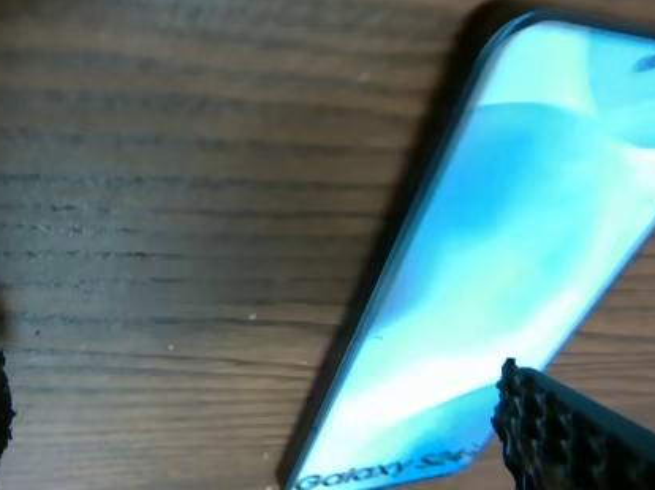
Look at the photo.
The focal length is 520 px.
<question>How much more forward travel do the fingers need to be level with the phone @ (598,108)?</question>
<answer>0.027 metres</answer>
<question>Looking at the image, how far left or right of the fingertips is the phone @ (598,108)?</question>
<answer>right 0.067 metres</answer>
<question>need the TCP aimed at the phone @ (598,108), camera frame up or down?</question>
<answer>up</answer>
